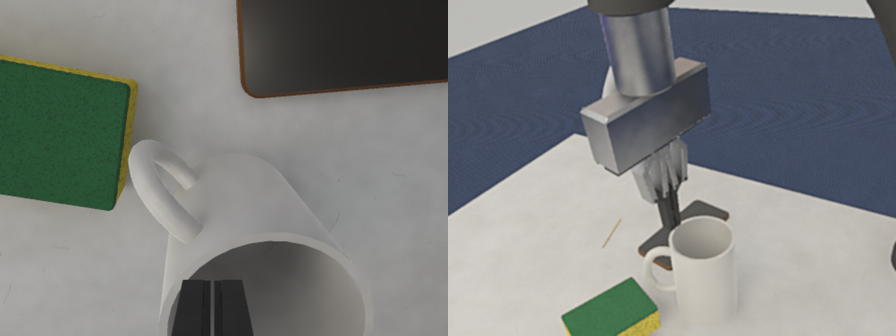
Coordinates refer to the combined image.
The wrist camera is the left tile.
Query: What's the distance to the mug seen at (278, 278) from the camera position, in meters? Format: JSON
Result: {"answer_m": 0.214}
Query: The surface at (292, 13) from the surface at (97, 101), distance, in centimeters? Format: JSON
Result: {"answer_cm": 11.0}
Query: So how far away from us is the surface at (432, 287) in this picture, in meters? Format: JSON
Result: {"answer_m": 0.266}
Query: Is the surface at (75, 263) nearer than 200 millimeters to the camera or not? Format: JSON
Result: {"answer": false}
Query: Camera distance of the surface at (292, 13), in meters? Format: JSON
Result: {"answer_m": 0.202}
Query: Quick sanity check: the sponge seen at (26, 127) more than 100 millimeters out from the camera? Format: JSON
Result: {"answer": true}
